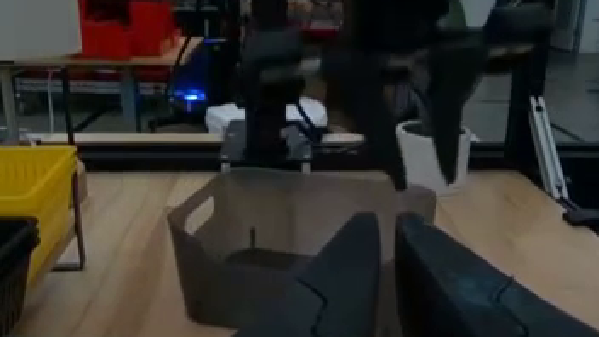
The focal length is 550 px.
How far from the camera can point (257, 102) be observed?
72.4cm

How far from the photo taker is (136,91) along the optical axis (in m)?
2.750

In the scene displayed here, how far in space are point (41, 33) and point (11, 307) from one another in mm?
342

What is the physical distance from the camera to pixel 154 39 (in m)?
2.198

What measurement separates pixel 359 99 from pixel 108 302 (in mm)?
289

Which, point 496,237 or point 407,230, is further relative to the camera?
point 496,237

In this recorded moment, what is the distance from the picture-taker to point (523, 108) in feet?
2.400

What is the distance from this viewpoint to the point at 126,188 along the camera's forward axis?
71.1 cm

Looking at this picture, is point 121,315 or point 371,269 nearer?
point 371,269

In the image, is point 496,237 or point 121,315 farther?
point 496,237

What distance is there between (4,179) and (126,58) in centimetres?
178.2

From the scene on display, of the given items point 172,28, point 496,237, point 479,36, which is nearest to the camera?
point 479,36

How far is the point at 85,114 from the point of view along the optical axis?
356.5cm

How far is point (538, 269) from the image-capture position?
50.4cm

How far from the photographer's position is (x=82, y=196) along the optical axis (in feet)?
2.195

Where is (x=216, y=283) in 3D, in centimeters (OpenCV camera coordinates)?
(-5.9, 8.4, 41.4)

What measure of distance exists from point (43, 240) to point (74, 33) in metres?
0.291

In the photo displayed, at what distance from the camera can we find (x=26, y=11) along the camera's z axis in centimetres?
56.7

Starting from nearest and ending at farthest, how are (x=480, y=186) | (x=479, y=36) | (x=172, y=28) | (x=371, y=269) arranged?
(x=371, y=269)
(x=479, y=36)
(x=480, y=186)
(x=172, y=28)

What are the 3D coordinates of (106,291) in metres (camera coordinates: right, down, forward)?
(-0.163, 0.105, 0.488)

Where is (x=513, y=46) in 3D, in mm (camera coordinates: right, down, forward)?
(136, -77, 337)

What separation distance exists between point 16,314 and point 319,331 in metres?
0.355

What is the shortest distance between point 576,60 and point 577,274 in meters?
4.487
